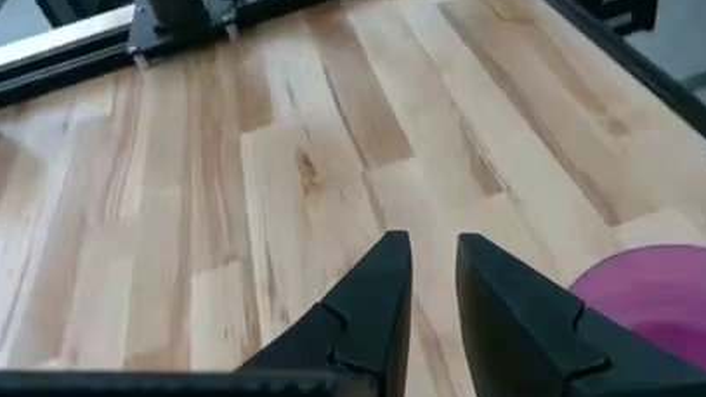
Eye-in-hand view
Operator: Checking: how far is the spot at pixel (630, 160) from the spot at pixel (106, 123) in mm? Return JSON.
Robot: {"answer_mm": 496}
Operator: Quick one: depth of the spot at pixel (106, 123) in mm? Return JSON.
Robot: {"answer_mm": 588}
Operator: How distant is the spot at pixel (186, 52) from the spot at pixel (66, 325) in mm? Return JSON.
Robot: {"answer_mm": 369}
Operator: am i right that the spot at pixel (186, 52) is further from camera than the spot at pixel (163, 274)
Return JSON.
Robot: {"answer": true}
Operator: I want to know how far the spot at pixel (261, 162) is from the camera. Measure in mm. Return JSON.
Robot: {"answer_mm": 476}
Operator: Checking: how far is the spot at pixel (630, 160) from my camera right now in mm? Return JSON.
Robot: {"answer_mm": 372}
Operator: Given the spot at pixel (66, 325) and the spot at pixel (670, 16), return the one farther from the camera. Return JSON.
Robot: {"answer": "spot at pixel (670, 16)"}
